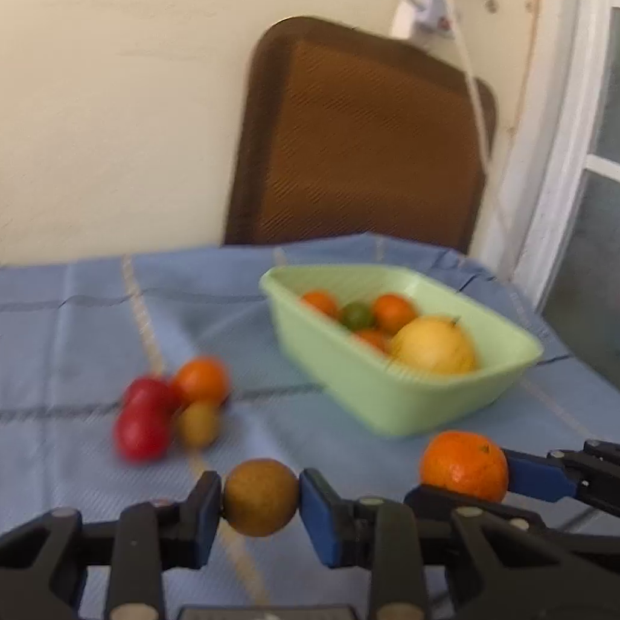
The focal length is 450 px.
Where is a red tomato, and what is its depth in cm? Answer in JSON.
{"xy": [142, 437], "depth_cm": 21.1}
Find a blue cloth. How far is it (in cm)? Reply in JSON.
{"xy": [15, 431], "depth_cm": 22.0}
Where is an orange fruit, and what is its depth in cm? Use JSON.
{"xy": [461, 462], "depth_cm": 16.7}
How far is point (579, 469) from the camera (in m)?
0.162
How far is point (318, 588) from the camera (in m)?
0.175
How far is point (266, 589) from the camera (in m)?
0.171
